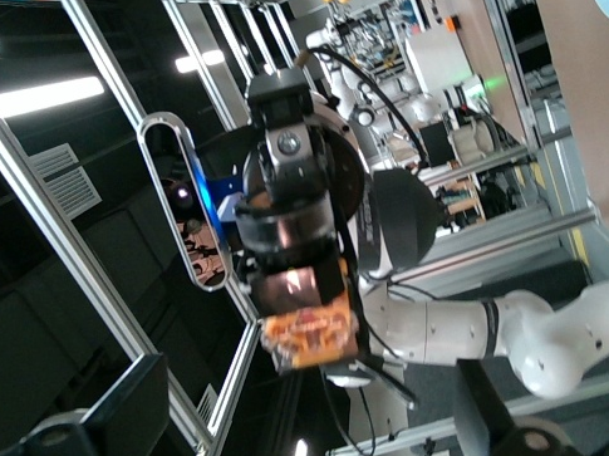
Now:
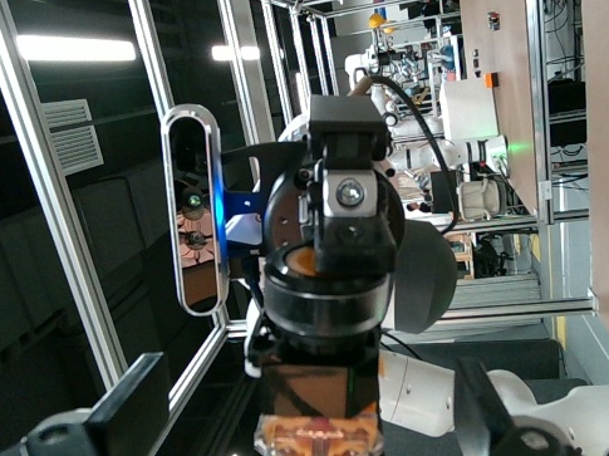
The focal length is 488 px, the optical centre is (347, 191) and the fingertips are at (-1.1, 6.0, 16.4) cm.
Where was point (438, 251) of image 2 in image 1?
[415, 190]
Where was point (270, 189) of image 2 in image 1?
[243, 166]
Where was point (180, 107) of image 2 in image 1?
[148, 117]
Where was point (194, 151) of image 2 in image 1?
[174, 155]
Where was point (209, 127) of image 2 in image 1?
[177, 128]
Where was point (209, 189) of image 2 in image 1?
[192, 181]
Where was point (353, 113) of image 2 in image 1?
[281, 82]
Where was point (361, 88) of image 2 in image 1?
[299, 61]
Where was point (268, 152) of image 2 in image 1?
[235, 137]
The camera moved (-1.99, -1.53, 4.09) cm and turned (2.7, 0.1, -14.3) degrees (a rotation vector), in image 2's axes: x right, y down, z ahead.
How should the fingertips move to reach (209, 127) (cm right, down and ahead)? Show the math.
Same point in image 1: (177, 128)
Lens distortion: small
With the camera's turn undone = (177, 128) rotated by (-2.7, -0.1, 14.3) degrees = (195, 111)
Parallax in y = 111 − 127 = -16 px
Pixels from centre = 111 − 191 = -80 px
Depth = (focal length × move down − pixels from centre × move ahead) / parallax = (488 × (-1.53) − (-80) × 4.09) / (-16) = (-746.64 − (-327.2)) / (-16) = -419.44 / (-16) = 26.2 cm
Right of the camera = (x − centre x) × depth / focal length = (209 − 347) × 26.2 / 488 = -7.4 cm
Down from the camera = (y − centre y) × depth / focal length = (127 − 191) × 26.2 / 488 = -3.4 cm
From the fingertips = (right, down, depth) − fingertips = (-7.4, -3.4, 26.2) − (-1.1, 6.0, 16.4) = (-6.3, -9.4, 9.8) cm
Between the fingers? no
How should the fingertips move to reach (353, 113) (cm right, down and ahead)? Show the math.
Same point in image 1: (281, 82)
Lens distortion: small
With the camera's turn undone = (281, 82) rotated by (-2.7, -0.1, 14.3) degrees = (307, 93)
Parallax in x = 307 − 353 = -46 px
Pixels from centre = 307 − 347 = -40 px
Depth = (focal length × move right − pixels from centre × move ahead) / parallax = (488 × (-1.99) − (-40) × 4.09) / (-46) = (-971.12 − (-163.6)) / (-46) = -807.52 / (-46) = 17.6 cm
Right of the camera = (x − centre x) × depth / focal length = (353 − 347) × 17.6 / 488 = 0.2 cm
Down from the camera = (y − centre y) × depth / focal length = (113 − 191) × 17.6 / 488 = -2.8 cm
From the fingertips = (right, down, depth) − fingertips = (0.2, -2.8, 17.6) − (-1.1, 6.0, 16.4) = (1.3, -8.8, 1.2) cm
Between the fingers? no
